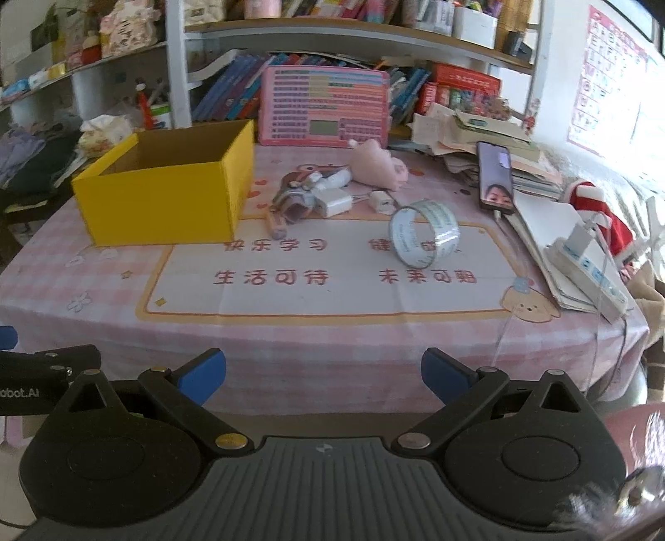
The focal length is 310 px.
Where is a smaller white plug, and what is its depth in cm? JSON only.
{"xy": [382, 203], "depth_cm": 48.6}
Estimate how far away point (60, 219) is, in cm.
46.7
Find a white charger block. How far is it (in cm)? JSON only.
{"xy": [334, 201], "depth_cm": 46.4}
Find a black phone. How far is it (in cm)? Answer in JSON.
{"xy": [495, 179], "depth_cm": 52.5}
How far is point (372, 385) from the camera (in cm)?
34.4
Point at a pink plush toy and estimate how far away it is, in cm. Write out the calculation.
Location: (375, 164)
Edge pixels: (348, 160), (408, 169)
Apparent size = sqrt((408 - 348)^2 + (169 - 160)^2) = 61 px
True size ≈ 11.1 cm
Depth = focal length * true size / apparent size = 310 * 11.1 / 61 = 56.4 cm
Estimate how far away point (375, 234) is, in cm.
45.0
